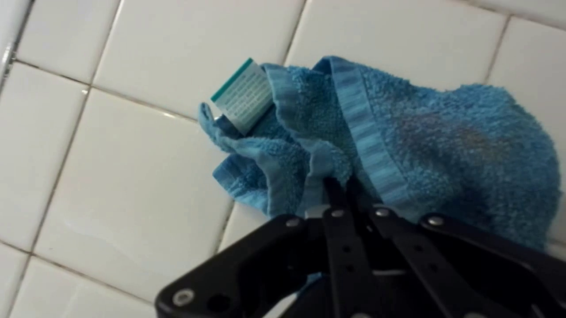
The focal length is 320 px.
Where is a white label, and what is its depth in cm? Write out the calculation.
Location: (246, 97)
Edges: (227, 117), (266, 76)
Span in pixels = sqrt((266 - 227)^2 + (117 - 76)^2) = 57 px
Physical span: about 3.0 cm
Distance from the camera = focal length * physical span / span in pixels = 320 * 3.0 / 57 = 16.8 cm
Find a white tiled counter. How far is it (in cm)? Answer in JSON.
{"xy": [141, 185], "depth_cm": 19.8}
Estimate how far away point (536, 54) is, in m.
0.174
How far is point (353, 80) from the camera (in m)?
0.161
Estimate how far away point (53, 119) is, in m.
0.207
